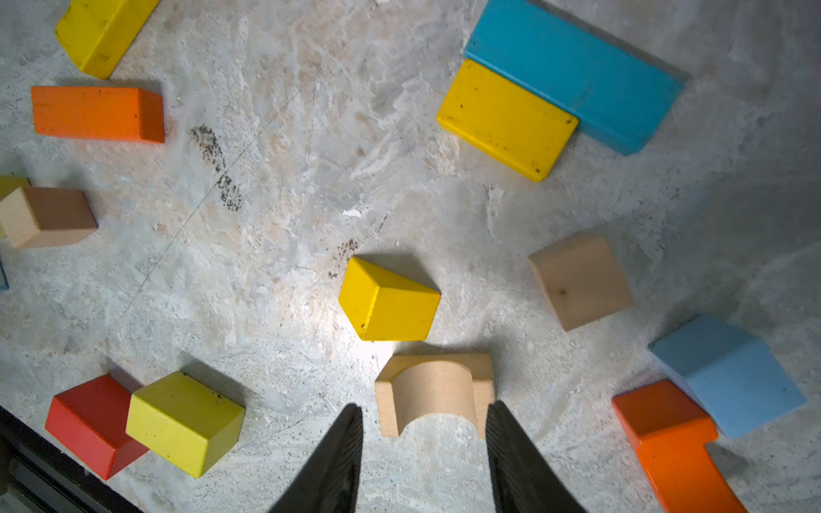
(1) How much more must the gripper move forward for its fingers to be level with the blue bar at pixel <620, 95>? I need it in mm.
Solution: ~80 millimeters
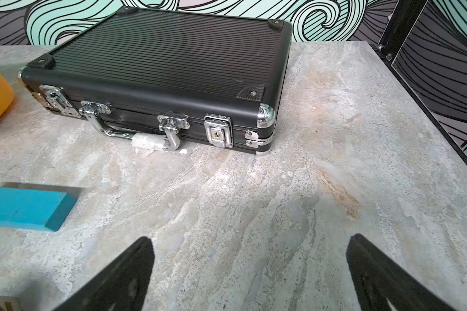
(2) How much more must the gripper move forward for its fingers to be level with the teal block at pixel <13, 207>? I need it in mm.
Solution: ~62 millimeters
